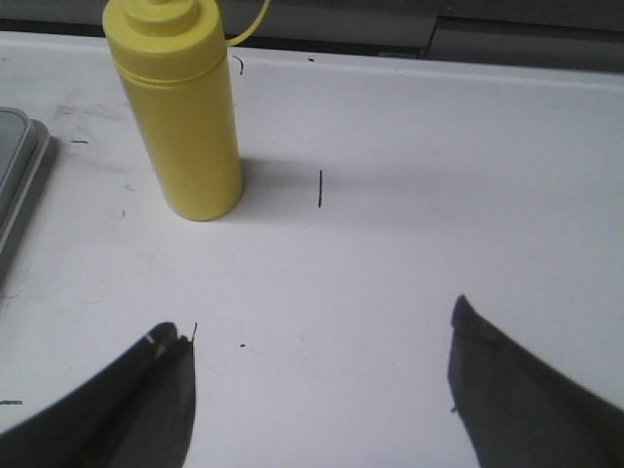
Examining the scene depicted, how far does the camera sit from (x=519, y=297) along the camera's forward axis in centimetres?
36.0

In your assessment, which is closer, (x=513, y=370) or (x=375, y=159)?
(x=513, y=370)

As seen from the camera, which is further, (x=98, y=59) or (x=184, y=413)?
(x=98, y=59)

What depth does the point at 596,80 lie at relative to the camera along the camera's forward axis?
488mm

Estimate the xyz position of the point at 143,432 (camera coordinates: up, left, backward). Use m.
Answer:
(-0.038, 0.030, -0.088)

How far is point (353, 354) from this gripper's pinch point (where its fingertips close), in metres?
0.225

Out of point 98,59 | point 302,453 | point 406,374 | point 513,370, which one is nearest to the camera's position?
point 513,370

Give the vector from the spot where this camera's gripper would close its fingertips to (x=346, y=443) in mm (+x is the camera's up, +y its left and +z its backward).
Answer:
(-106, -20, -186)

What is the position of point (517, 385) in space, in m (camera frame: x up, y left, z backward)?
(-0.027, -0.035, -0.081)

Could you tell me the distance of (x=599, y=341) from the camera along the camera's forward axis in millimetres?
345

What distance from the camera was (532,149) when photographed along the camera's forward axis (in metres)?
0.439

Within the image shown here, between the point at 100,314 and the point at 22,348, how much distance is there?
51 mm

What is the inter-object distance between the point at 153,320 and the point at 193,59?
0.601 ft

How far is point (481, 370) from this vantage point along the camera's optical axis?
95 mm

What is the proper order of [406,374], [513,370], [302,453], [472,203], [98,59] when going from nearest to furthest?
1. [513,370]
2. [302,453]
3. [406,374]
4. [472,203]
5. [98,59]

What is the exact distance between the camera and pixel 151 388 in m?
0.091

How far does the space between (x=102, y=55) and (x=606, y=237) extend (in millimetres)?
481

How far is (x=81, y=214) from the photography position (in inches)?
14.79

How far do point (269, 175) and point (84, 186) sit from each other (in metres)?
0.149

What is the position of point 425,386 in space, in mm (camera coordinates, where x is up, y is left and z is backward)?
(-110, -78, -323)

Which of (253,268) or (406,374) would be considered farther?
(253,268)

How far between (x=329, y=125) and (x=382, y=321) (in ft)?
0.622

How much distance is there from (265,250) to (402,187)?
0.426 ft

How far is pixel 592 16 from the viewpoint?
0.434 meters

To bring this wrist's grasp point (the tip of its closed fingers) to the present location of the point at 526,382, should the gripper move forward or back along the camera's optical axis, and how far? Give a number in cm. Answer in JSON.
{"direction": "back", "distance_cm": 3.6}

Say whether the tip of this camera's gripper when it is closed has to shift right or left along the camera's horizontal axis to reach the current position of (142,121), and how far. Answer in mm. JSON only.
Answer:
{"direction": "left", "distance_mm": 100}

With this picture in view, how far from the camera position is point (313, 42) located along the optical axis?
49.0 centimetres
